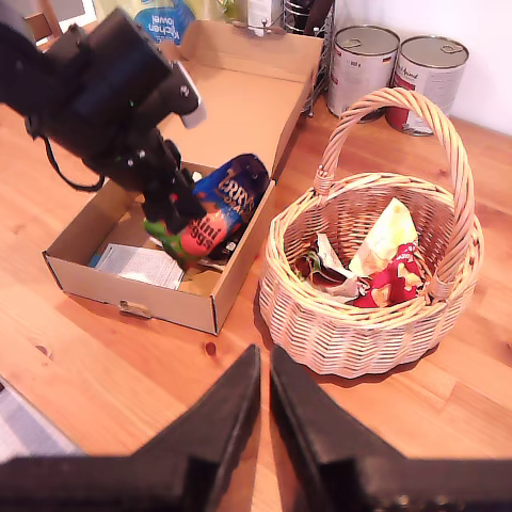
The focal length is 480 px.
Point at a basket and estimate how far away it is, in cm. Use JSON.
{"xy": [342, 340], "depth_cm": 42.7}
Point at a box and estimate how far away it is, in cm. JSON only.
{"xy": [253, 80], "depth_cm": 72.6}
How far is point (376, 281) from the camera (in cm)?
47.7
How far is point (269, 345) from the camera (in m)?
0.516
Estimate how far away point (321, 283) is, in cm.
47.5
